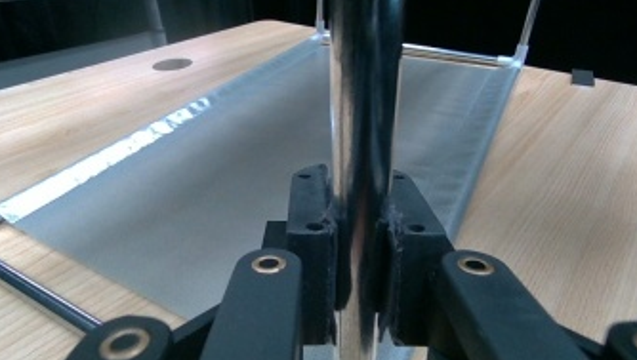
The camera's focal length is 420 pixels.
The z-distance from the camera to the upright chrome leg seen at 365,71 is 0.07 m.
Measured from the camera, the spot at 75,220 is 0.26 m away.
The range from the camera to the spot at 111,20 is 1.69 m.
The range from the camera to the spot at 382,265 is 0.08 m.
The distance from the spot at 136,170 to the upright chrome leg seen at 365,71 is 0.29 m.
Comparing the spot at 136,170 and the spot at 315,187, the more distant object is the spot at 136,170.
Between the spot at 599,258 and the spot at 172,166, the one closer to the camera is the spot at 599,258.
